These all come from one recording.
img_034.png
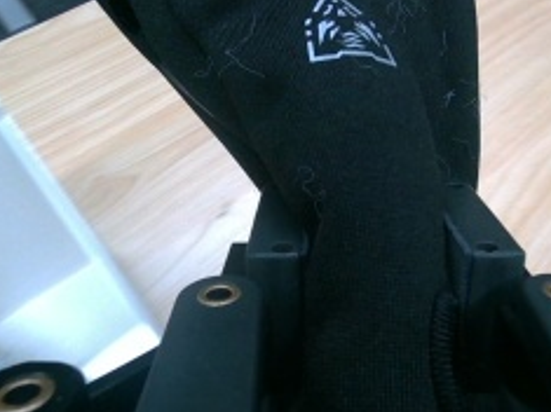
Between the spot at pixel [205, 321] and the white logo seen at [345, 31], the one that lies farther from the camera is the white logo seen at [345, 31].
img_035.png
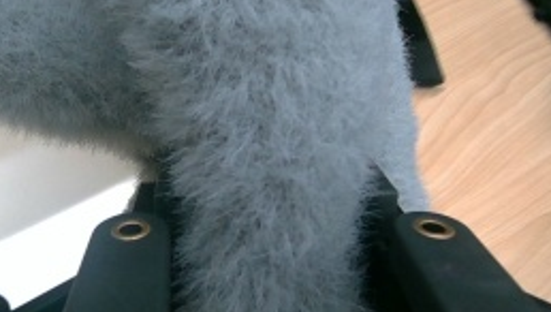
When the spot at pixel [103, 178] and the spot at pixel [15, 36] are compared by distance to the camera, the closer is the spot at pixel [15, 36].
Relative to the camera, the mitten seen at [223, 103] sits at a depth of three inches.
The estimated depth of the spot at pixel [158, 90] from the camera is three inches.
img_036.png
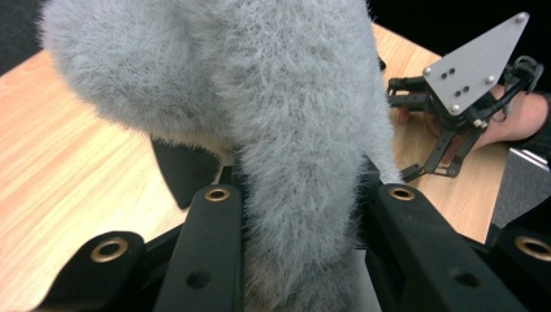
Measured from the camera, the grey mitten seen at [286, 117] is three inches away.
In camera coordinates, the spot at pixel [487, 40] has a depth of nine inches.
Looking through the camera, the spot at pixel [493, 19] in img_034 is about seventeen inches away.
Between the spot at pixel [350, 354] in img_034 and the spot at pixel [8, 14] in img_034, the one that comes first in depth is the spot at pixel [350, 354] in img_034.
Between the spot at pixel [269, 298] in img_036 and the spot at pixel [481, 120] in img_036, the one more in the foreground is the spot at pixel [269, 298] in img_036.
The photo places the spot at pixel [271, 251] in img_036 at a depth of three inches.
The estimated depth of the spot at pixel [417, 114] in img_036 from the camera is fifteen inches.
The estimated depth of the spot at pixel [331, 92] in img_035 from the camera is three inches.
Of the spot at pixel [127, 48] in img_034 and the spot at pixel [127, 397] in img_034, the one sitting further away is the spot at pixel [127, 48] in img_034.
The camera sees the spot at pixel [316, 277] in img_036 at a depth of three inches.
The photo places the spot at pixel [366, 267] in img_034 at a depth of three inches.
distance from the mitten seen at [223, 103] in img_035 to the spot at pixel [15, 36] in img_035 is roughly two inches
